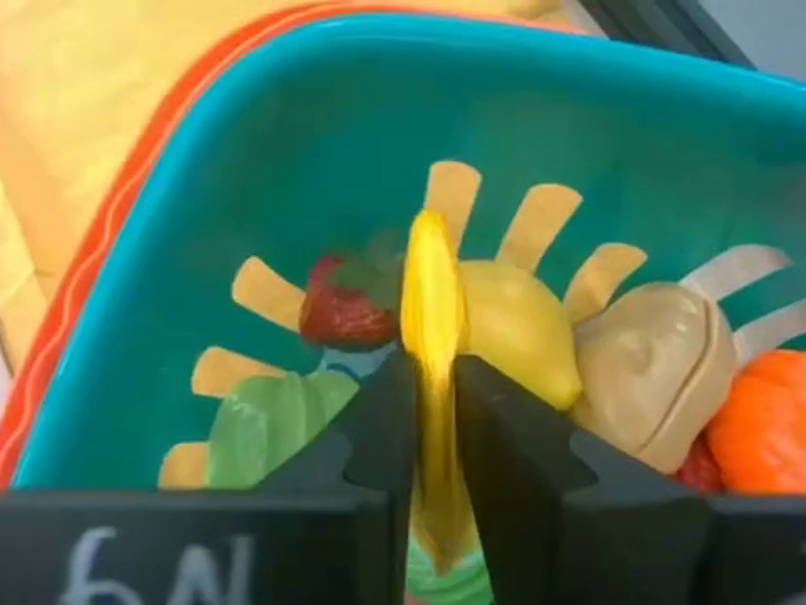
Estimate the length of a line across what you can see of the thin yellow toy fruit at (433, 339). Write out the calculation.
Real span ≈ 7.3 cm
Opposite edges: (428, 209), (442, 570)
Span in the image = √((442 − 428)² + (570 − 209)²) = 361 px
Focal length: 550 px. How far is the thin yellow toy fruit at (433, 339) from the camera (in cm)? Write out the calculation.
Distance from the camera = focal length × real span / span in the image = 550 × 7.3 / 361 = 11.1 cm
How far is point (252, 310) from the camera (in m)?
0.156
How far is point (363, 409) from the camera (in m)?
0.081
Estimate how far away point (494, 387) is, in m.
0.090
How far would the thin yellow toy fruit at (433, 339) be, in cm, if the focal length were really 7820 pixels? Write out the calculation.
Distance from the camera = focal length × real span / span in the image = 7820 × 7.3 / 361 = 158.1 cm
